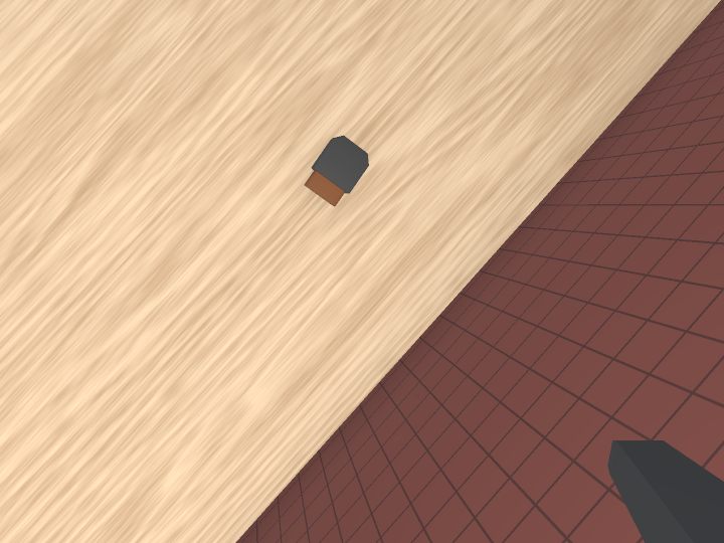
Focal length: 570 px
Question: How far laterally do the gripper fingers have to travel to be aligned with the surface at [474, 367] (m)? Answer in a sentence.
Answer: The left-right offset of the surface at [474, 367] with respect to the end effector is 0.069m to the right.

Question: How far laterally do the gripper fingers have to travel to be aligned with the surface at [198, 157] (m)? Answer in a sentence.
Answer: The left-right offset of the surface at [198, 157] with respect to the end effector is 0.095m to the left.

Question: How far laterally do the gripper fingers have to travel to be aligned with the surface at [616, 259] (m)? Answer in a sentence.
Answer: The left-right offset of the surface at [616, 259] with respect to the end effector is 0.132m to the right.

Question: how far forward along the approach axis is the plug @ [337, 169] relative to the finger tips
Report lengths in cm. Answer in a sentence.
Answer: Along the tool axis, the plug @ [337, 169] sits beyond the tool tip by 29.1cm.

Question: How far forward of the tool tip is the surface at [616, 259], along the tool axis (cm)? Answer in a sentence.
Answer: Only counting the approach direction, the surface at [616, 259] is forward of the fingertip plane by 19.1cm.

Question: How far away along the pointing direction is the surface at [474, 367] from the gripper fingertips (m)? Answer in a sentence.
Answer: Moving straight along its axis, the tool tip reaches the level of the surface at [474, 367] after 0.200m.

